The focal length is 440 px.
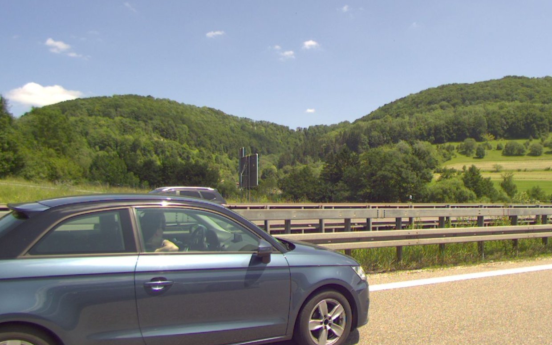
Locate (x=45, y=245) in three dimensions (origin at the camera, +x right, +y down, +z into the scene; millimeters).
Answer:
(-1540, 477, 2967)

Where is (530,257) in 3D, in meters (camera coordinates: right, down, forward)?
(5.62, 1.81, 9.46)

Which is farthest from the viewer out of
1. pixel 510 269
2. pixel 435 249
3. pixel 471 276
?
pixel 435 249

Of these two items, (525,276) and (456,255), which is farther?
(456,255)

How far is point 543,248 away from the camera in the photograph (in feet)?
37.0

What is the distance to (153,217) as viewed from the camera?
3.39 m

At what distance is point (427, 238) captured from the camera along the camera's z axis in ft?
29.3

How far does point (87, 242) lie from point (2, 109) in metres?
59.9

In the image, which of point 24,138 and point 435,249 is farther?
point 24,138

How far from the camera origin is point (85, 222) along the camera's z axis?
13.1 ft

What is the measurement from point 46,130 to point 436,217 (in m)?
67.1

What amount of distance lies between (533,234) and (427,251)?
426 centimetres

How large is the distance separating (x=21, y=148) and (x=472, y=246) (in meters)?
59.5

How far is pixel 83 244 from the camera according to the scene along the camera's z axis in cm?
349

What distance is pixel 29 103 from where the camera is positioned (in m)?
63.3

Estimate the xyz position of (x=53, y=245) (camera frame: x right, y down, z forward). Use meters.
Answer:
(-1.54, 0.49, 3.07)

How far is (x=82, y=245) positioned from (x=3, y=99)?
6041cm

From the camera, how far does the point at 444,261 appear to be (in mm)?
9399

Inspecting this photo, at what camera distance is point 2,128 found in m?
54.4

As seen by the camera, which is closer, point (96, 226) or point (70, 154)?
point (96, 226)

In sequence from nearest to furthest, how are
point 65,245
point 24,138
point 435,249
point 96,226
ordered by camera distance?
point 65,245, point 96,226, point 435,249, point 24,138

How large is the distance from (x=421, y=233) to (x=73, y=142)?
65.6 m

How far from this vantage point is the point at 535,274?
751 centimetres
